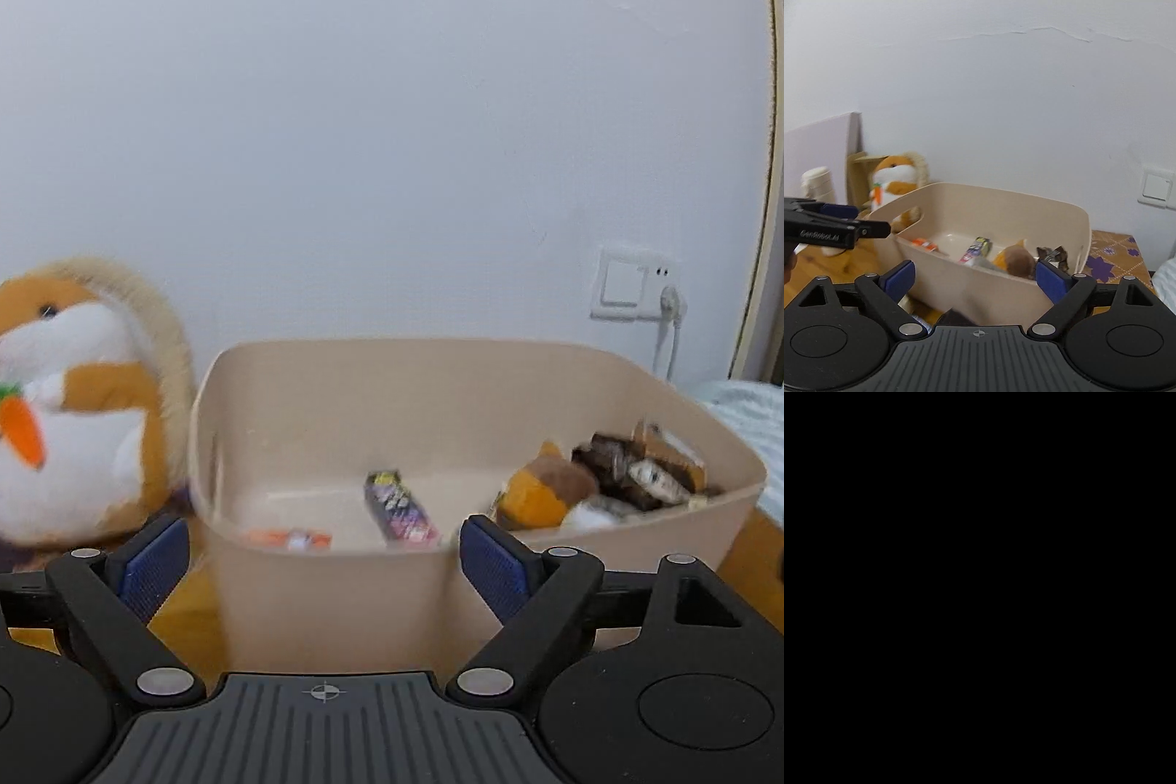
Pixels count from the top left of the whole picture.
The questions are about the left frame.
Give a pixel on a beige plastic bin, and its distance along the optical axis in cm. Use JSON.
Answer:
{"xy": [343, 608], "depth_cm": 18.5}

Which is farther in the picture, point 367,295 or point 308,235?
point 367,295

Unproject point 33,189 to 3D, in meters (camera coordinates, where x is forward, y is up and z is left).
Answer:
(0.338, 0.163, 0.277)

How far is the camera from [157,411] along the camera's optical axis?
0.971 ft

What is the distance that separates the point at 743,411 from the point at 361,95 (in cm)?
56.2

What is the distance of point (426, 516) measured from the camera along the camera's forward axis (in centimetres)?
37.3

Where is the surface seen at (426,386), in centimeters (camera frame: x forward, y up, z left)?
(38.3, 0.4, -2.5)

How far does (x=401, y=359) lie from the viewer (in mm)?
371

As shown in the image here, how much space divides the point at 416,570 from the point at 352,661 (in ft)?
0.204

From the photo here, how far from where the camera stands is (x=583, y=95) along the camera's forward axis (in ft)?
1.639

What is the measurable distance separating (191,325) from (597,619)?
0.420 meters

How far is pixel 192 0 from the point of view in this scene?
32.6cm

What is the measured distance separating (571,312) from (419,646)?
0.488 metres

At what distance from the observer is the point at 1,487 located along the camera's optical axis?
247 mm

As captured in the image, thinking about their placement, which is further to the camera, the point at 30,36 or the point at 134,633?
the point at 30,36

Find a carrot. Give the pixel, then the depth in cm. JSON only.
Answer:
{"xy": [21, 431], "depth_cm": 24.4}

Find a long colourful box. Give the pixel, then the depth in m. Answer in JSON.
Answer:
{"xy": [400, 509], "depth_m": 0.346}

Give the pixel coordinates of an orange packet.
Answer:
(287, 539)

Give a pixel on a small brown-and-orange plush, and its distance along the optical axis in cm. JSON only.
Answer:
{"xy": [542, 485], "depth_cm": 31.3}

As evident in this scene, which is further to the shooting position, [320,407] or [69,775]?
[320,407]

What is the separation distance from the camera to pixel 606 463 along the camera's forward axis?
33.2cm

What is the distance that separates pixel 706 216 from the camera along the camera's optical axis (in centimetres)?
64.8
